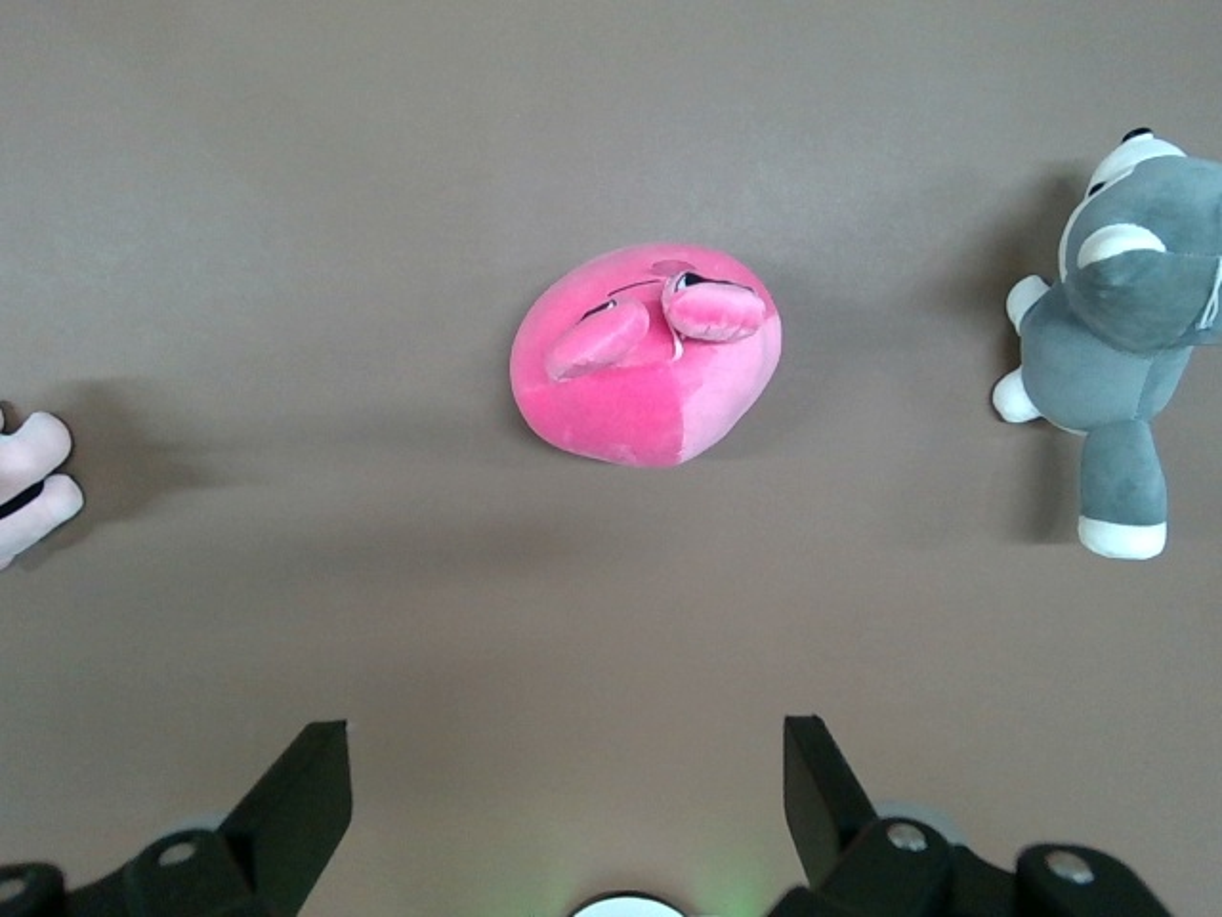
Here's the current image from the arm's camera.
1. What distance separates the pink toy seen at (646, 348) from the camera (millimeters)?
Approximately 432 mm.
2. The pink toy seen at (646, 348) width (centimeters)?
Around 18.0 cm, I'd say.
